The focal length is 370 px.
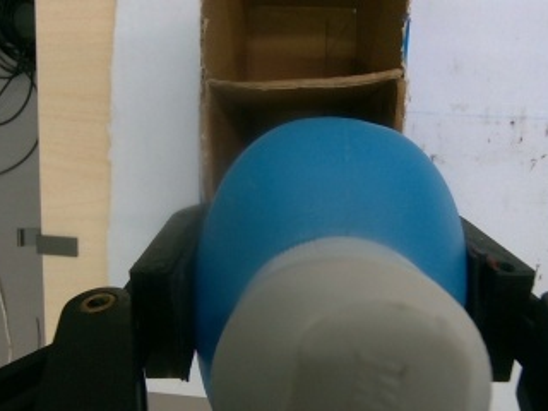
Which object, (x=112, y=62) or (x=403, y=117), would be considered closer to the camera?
(x=403, y=117)

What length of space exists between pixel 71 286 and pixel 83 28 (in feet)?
0.880

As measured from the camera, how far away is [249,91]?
0.194 m

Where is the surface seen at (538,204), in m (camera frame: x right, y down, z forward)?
(0.244, -0.001, 0.338)

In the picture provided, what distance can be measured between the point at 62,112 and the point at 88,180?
7.4cm

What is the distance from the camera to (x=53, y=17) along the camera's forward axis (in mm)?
366

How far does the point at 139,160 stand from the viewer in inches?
14.46

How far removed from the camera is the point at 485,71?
0.328m

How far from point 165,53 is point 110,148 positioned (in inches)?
4.26

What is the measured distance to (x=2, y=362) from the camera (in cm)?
115.9

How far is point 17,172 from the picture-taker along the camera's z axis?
1078mm

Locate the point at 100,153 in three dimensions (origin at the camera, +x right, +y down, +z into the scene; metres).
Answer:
(-0.178, -0.054, 0.382)

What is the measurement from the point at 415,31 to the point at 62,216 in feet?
1.291

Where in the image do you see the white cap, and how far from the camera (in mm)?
[345,343], 50 mm

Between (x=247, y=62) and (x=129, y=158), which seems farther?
(x=129, y=158)

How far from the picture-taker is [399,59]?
17.9cm

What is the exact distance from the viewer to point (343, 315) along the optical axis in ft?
0.164

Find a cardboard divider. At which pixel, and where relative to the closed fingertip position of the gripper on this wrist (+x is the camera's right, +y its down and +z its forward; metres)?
(302,83), offset (0.003, -0.067, 0.066)

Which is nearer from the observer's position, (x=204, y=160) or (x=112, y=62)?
(x=204, y=160)
